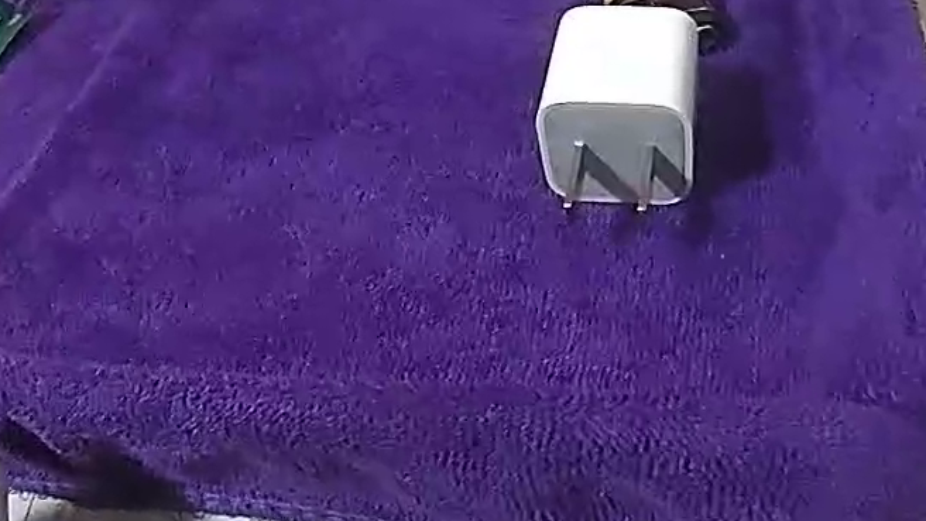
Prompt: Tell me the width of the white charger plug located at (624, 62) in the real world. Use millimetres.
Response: 26 millimetres

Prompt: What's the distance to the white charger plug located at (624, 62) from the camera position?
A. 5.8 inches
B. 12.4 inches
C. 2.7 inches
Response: A

